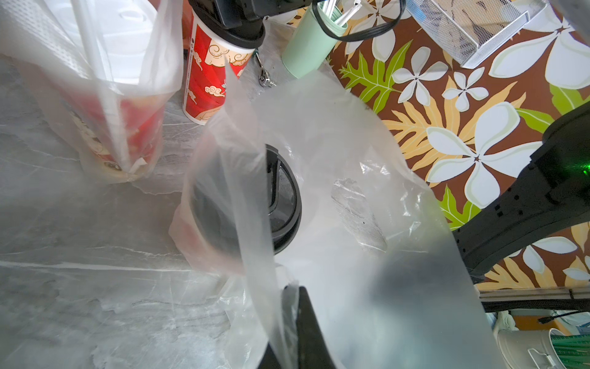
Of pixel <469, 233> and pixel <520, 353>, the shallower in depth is pixel <469, 233>.
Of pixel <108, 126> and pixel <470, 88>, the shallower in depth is pixel <108, 126>.
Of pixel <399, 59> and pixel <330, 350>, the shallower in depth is pixel <330, 350>.
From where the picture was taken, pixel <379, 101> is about 71.9 cm away.
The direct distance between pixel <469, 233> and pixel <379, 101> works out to 52.9 cm.
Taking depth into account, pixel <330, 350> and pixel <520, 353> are 58.9 cm apart.
